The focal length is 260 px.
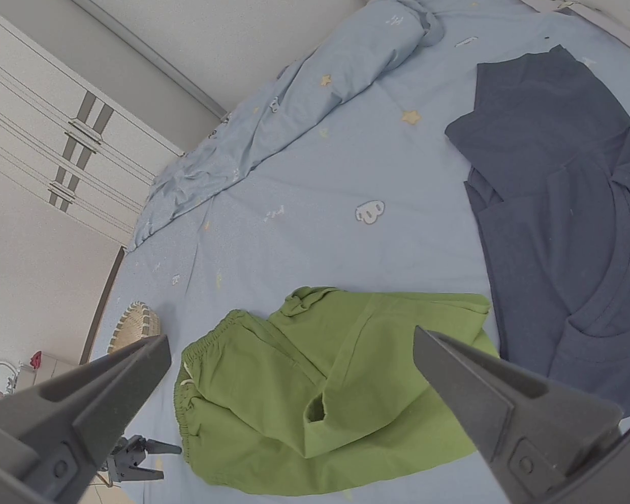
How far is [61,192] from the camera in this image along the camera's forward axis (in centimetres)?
149.4

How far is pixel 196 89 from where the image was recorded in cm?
141.8

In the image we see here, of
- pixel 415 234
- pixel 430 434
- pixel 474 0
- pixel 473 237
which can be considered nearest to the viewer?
pixel 430 434

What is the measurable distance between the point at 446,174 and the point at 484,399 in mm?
344

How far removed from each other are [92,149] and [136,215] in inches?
27.56

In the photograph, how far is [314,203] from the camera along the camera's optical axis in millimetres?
483

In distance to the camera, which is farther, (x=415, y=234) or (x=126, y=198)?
(x=126, y=198)

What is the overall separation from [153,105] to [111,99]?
25.5 centimetres

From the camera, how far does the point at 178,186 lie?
0.926 metres

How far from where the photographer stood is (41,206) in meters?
1.560

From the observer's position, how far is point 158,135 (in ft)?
3.901

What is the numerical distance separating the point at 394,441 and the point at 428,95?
20.30 inches

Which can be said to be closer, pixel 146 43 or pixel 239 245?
pixel 239 245

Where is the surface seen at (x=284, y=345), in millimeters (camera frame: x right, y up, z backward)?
(-39, -127, -350)

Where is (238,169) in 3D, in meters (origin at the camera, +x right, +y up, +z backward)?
(-0.222, 0.236, -0.718)

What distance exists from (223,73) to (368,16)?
1.202m

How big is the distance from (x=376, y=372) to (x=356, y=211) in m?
0.247

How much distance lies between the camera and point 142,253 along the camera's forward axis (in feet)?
3.501

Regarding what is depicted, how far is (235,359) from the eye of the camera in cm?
38.7

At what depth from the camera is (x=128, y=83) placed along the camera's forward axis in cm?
104.0

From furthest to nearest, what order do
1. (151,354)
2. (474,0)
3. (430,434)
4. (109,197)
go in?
(109,197)
(474,0)
(430,434)
(151,354)

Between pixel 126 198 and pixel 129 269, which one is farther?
pixel 126 198

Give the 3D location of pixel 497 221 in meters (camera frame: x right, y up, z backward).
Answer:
(0.206, 0.027, -0.267)
